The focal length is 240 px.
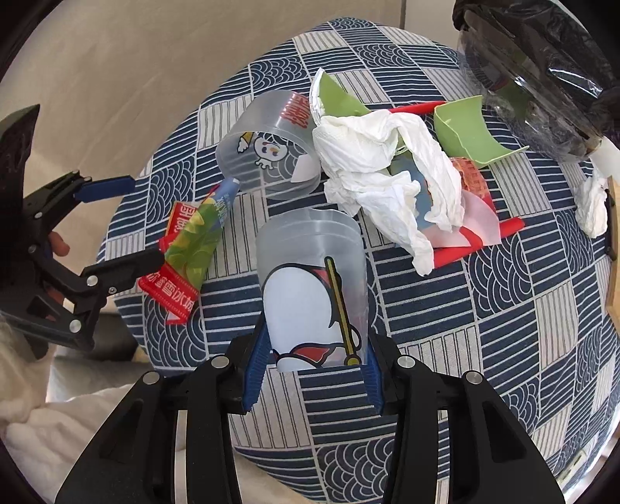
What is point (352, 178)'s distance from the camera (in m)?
0.137

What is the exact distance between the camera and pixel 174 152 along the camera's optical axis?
0.237m

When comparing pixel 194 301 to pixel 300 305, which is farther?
pixel 194 301

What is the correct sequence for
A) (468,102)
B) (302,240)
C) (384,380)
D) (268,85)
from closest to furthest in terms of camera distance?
(384,380)
(302,240)
(468,102)
(268,85)

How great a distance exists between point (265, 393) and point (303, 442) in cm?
5.3

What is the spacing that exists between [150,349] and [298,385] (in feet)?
0.486

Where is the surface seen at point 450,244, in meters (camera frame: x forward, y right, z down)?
(0.152, 0.103, -0.010)

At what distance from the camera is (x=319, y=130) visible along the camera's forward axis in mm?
123

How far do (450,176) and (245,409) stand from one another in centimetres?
15.7

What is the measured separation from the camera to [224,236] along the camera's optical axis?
0.198 metres

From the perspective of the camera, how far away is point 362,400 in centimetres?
15.2

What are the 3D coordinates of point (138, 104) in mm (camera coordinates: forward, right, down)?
(288, -319, -285)

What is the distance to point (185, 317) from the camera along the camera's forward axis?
0.165 metres

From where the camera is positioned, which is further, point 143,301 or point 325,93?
point 143,301

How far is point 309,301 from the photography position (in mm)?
88

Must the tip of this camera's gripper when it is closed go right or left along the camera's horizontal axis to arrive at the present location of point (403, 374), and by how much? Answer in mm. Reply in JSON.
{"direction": "right", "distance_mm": 31}

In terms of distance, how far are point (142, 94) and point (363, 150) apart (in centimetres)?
44.6

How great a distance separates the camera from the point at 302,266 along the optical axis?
0.297 feet

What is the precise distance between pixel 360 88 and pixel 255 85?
133 millimetres

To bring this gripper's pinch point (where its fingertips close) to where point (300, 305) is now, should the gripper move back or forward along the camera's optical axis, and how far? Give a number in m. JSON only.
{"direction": "back", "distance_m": 0.040}

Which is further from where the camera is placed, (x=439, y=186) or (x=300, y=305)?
(x=439, y=186)

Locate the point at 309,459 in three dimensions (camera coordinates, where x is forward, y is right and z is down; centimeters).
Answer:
(14.3, 0.0, 16.5)

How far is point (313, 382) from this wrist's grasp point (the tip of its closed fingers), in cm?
6.5

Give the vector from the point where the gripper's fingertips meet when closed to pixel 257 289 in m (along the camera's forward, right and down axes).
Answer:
(0.054, -0.041, -0.012)

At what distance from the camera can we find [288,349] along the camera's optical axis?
88 mm

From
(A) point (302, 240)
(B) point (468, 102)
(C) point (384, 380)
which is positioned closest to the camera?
(C) point (384, 380)

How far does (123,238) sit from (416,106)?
35.1cm
